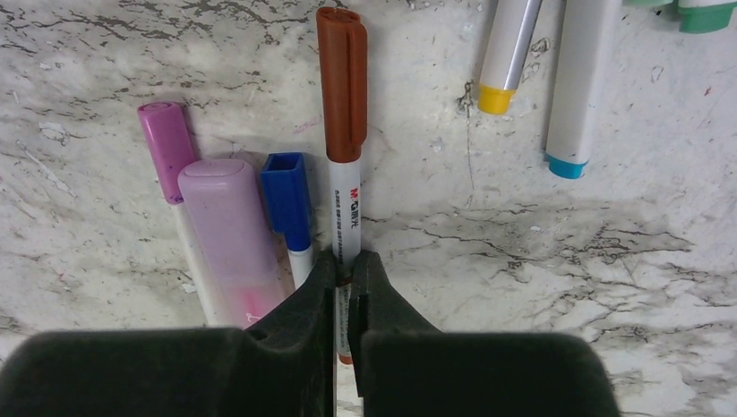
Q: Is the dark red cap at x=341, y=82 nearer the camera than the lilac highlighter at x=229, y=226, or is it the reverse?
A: dark red cap
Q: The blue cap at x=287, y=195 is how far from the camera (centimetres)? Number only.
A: 12.1
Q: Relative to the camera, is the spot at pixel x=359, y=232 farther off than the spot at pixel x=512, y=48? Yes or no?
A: yes
